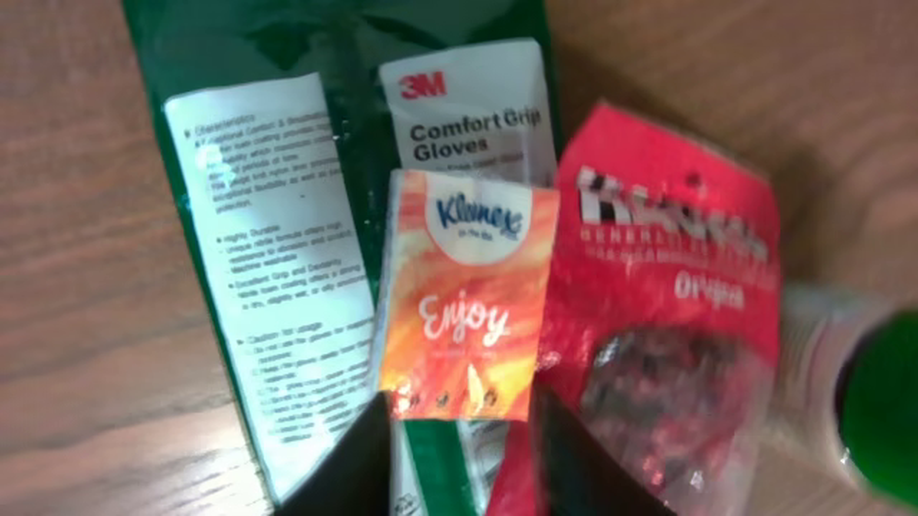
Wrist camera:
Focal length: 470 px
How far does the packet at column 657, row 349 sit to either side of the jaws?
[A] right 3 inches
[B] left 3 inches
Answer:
A
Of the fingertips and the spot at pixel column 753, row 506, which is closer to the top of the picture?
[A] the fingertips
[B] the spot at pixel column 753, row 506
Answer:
A
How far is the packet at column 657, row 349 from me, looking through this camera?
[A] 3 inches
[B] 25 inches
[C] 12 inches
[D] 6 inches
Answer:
D
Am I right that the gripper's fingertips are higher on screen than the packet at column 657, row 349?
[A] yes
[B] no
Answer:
B
